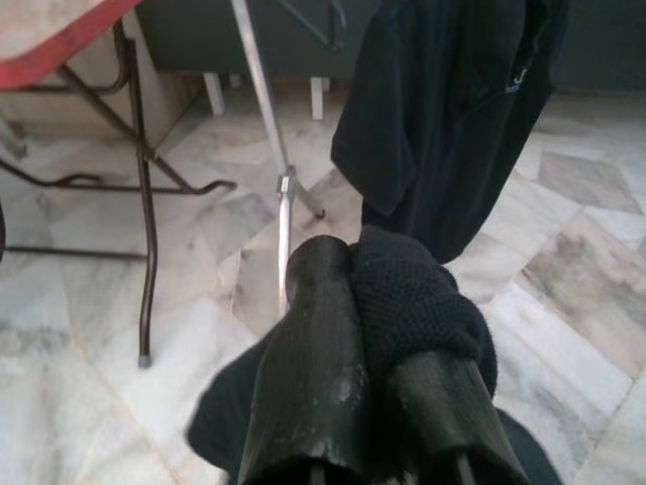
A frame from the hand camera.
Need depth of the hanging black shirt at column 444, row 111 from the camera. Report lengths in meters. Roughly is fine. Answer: 0.47 m
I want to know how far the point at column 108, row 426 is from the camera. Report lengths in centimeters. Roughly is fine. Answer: 77 cm
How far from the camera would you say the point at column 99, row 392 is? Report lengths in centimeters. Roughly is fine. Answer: 82 cm
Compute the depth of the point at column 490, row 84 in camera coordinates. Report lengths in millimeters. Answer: 447 mm
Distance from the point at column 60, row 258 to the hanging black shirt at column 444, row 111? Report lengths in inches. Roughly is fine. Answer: 42 in
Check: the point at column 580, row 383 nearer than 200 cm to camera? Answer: Yes
